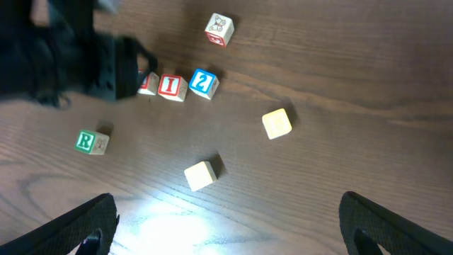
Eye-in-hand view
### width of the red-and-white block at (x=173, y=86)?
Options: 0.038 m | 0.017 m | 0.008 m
0.038 m

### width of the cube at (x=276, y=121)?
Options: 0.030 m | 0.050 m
0.030 m

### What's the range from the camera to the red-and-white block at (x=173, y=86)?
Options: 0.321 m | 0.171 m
0.321 m

